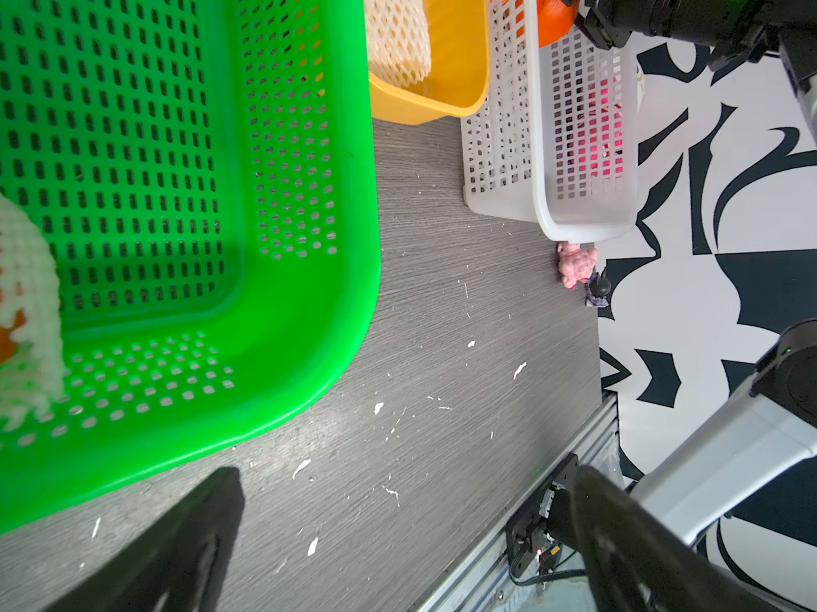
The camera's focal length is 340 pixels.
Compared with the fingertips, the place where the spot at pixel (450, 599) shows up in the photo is lower.
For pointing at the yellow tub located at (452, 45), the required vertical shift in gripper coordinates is up.
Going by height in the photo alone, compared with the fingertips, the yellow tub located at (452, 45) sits higher.
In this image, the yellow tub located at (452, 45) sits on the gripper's right.
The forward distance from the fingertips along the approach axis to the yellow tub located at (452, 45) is 29 cm.
